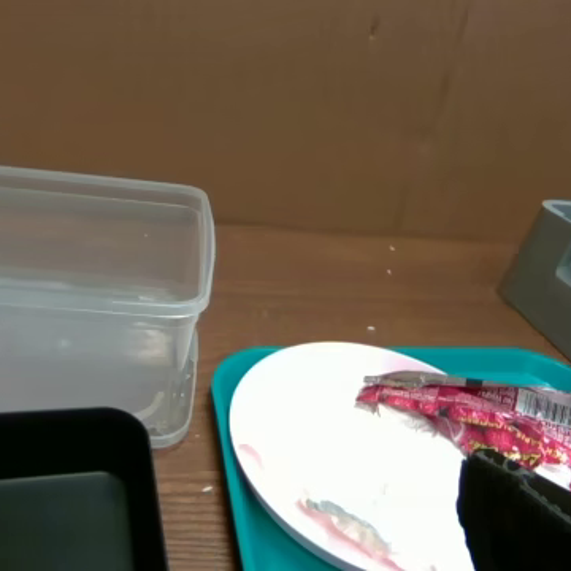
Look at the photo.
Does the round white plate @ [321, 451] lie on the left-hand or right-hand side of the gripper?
Right
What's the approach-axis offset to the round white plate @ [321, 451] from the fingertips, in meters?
0.168 meters
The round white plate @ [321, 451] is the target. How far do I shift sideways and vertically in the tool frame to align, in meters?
0.065 meters right, 0.157 meters down
